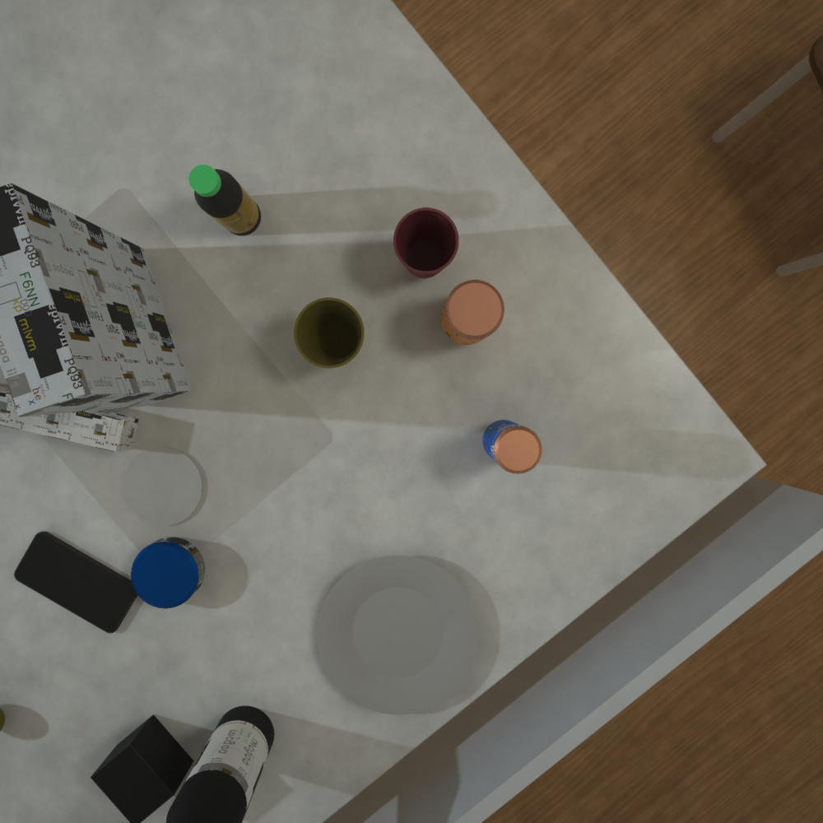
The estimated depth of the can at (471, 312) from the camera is 761 millimetres.
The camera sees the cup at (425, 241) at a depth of 875 millimetres.
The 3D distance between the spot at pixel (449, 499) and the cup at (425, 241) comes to 332 millimetres.
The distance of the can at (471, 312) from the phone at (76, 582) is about 612 millimetres.
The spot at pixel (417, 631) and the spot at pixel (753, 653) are 1332 millimetres apart.
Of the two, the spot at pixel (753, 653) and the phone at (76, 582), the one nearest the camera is the phone at (76, 582).
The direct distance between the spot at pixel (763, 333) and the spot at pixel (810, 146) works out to 488 millimetres.
